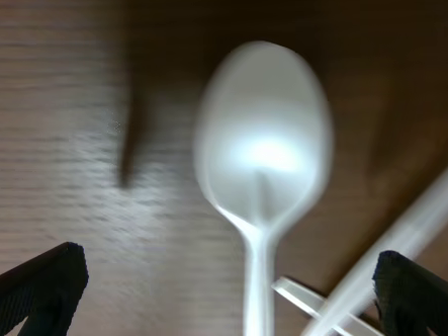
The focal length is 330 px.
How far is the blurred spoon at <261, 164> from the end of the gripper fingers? 1.4 in.
